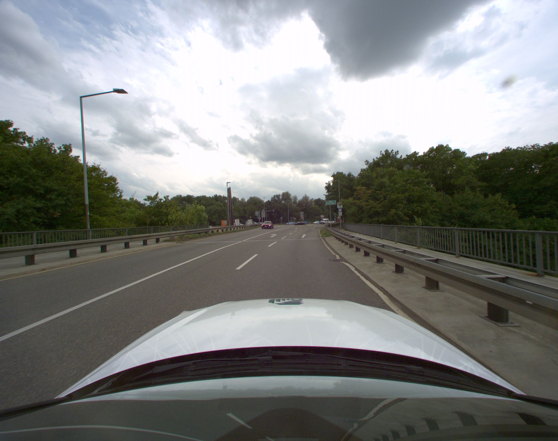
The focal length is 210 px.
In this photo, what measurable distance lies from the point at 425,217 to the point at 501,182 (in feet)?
102

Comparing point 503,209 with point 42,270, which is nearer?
point 42,270

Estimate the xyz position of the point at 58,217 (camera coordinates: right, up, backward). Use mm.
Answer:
(-14567, 123, -13540)

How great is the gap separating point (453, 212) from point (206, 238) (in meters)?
31.0

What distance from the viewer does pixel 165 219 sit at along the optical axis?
24.5 meters

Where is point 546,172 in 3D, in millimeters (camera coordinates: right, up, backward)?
(45030, 7835, -35666)

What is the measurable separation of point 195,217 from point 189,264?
19.1m

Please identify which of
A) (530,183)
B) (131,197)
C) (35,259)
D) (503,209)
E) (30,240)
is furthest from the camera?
(530,183)

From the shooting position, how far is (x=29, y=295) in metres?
4.25

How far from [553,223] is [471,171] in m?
12.8

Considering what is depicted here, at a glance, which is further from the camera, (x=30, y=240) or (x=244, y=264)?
(x=30, y=240)

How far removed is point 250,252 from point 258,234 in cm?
1404

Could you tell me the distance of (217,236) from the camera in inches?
801

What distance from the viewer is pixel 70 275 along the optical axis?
229 inches

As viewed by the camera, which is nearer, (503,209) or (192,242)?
(192,242)

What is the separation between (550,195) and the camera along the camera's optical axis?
35.3m

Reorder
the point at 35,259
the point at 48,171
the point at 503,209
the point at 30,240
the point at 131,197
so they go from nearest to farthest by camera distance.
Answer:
the point at 35,259 < the point at 30,240 < the point at 48,171 < the point at 131,197 < the point at 503,209

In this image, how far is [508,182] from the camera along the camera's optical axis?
145 ft

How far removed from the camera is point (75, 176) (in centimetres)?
1399

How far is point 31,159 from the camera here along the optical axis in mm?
12109

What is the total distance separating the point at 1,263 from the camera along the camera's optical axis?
7.11 metres

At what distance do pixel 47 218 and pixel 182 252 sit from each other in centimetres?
867

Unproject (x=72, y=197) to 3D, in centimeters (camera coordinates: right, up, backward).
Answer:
(-1215, 124, -1207)
